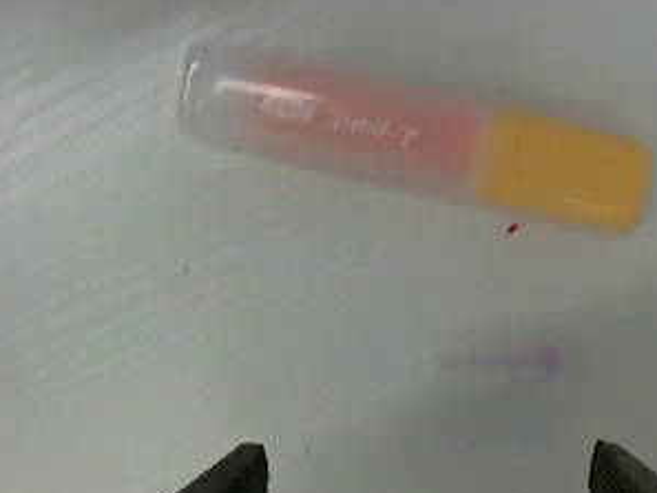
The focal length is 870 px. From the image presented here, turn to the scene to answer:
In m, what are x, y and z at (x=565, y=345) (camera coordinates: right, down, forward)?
(0.065, 0.027, 0.232)

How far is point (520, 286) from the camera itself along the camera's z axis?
0.759 feet

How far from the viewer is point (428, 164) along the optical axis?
8.48 inches

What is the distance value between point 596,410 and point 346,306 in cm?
7.6

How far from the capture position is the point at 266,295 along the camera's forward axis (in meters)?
0.23

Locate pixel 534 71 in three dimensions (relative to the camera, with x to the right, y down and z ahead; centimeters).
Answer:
(5.4, -4.6, 22.9)

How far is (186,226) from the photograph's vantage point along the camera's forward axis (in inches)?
9.10

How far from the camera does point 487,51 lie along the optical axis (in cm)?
22.9

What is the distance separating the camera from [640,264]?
23.1 cm

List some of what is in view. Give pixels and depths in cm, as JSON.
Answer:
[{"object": "stubby orange-yellow cap", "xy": [562, 171], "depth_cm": 21.3}, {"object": "orange pen", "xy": [352, 122], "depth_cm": 21.6}]

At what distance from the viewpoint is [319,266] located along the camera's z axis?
231mm

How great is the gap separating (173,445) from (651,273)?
13.8cm

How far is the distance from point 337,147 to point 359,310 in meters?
0.04

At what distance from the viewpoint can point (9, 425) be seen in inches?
9.19
